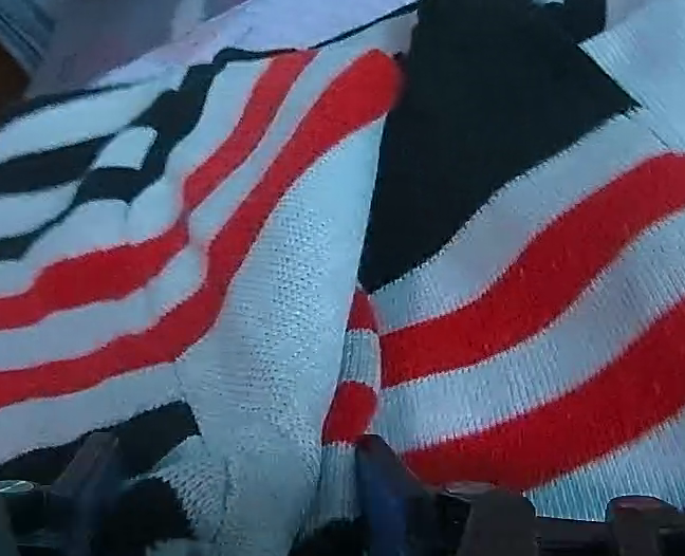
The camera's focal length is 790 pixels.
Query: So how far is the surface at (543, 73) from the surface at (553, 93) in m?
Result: 0.009 m.
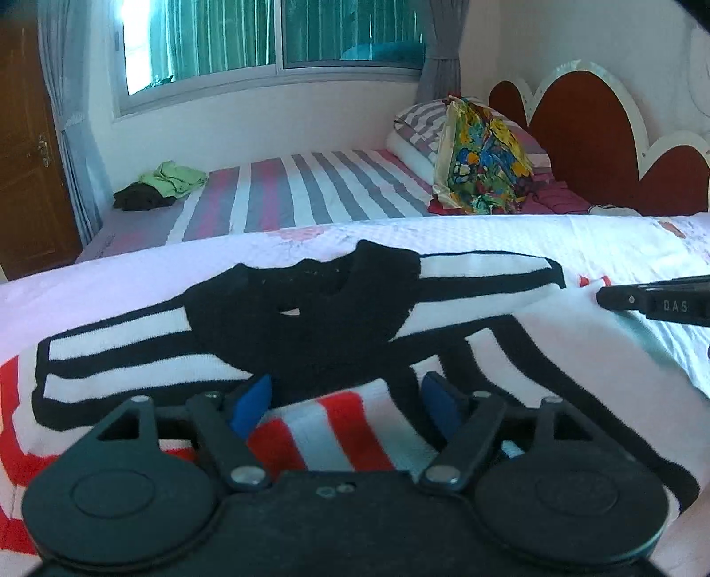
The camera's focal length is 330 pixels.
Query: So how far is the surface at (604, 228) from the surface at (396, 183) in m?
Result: 0.903 m.
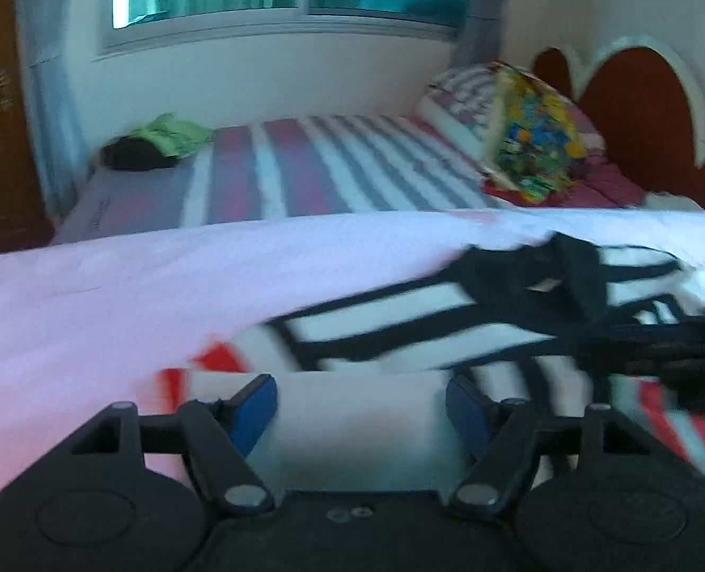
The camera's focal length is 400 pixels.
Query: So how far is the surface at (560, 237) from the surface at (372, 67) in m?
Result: 1.499 m.
